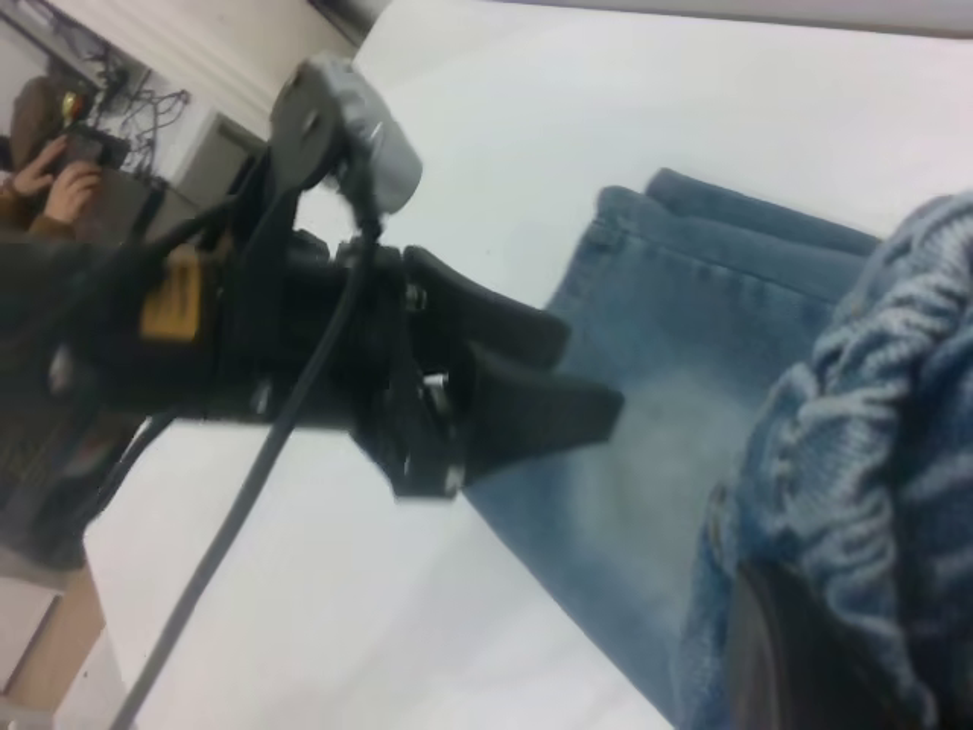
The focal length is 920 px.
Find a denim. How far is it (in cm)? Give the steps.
Position in the image: (701, 288)
Endpoints: (569, 612), (743, 196)
Size in the image = sqrt((743 - 569)^2 + (612 - 196)^2) = 451 px
Real size: about 20.8 cm
Distance = focal length * real size / size in the image = 920 * 20.8 / 451 = 42.4 cm
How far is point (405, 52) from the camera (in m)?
0.778
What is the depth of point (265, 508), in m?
0.653
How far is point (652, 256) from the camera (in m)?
0.462
